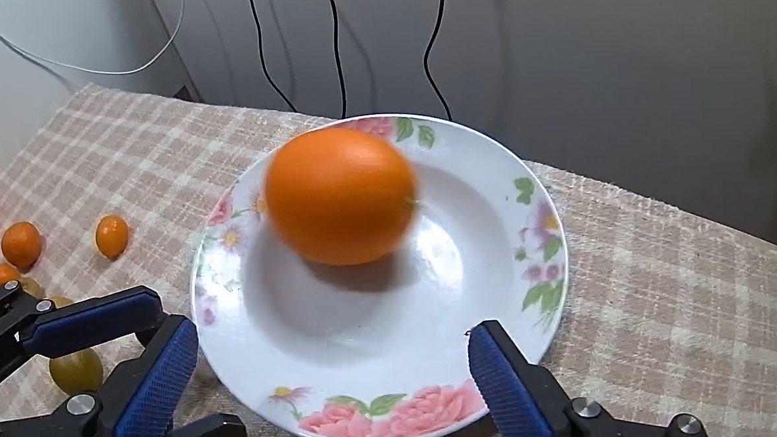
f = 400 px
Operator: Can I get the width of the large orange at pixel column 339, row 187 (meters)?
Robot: 0.065 m
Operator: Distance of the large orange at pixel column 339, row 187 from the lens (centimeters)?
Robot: 16.7 cm
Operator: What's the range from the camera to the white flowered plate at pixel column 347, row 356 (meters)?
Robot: 0.178 m
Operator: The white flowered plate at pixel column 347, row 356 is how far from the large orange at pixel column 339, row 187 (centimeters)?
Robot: 7.7 cm
